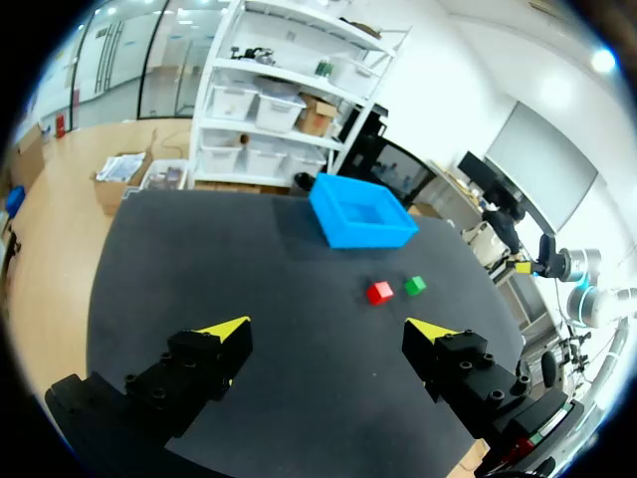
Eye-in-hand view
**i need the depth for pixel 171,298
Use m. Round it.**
Depth: 0.21 meters.

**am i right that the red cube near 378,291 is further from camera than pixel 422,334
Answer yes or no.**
Yes.

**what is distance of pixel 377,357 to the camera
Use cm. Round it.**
28 centimeters from the camera.

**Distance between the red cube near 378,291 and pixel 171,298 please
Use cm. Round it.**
~32 centimeters

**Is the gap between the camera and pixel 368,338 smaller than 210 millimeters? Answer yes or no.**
No.

